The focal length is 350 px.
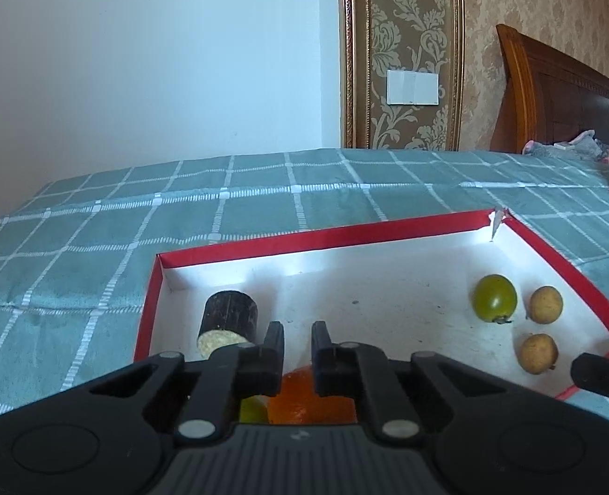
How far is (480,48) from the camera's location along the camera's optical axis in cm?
88.1

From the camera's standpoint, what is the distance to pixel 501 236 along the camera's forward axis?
30.5 centimetres

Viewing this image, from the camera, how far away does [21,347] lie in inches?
7.74

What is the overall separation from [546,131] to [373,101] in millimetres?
732

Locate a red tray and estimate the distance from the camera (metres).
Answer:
[309,234], 0.274 metres

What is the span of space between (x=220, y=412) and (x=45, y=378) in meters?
0.204

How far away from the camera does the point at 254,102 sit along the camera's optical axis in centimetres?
76.2

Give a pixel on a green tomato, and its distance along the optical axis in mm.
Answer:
[495, 297], 212 mm

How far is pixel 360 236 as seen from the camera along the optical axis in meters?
0.283

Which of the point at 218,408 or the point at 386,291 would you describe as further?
the point at 386,291

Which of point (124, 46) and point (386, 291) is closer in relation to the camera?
point (386, 291)

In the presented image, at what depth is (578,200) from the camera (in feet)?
1.405

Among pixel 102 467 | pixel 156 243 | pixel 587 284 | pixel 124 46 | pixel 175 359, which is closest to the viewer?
pixel 102 467

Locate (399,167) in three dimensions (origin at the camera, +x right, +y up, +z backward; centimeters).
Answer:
(14.7, 12.4, -51.8)

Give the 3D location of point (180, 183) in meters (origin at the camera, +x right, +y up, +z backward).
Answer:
(-0.177, 0.092, -0.473)

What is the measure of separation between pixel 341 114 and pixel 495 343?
0.671 m

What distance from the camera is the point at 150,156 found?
73.6 centimetres

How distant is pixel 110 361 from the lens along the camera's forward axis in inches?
7.85

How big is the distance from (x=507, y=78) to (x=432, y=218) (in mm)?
1037
